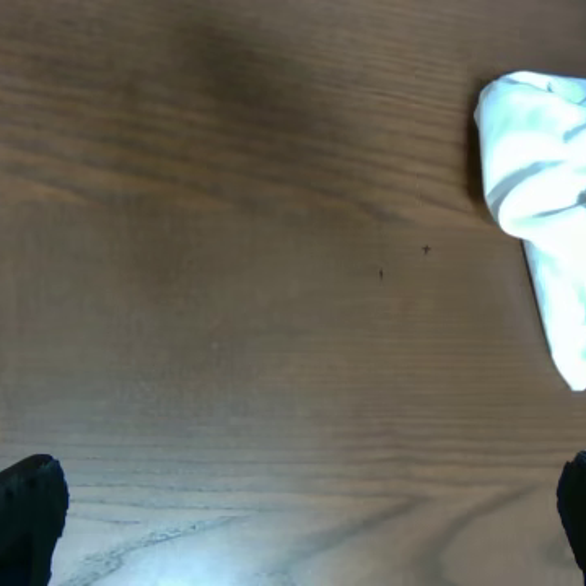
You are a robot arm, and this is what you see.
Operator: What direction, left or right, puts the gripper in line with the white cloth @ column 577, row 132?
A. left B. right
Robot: B. right
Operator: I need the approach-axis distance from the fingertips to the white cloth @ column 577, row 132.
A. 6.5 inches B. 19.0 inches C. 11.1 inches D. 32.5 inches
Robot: C. 11.1 inches
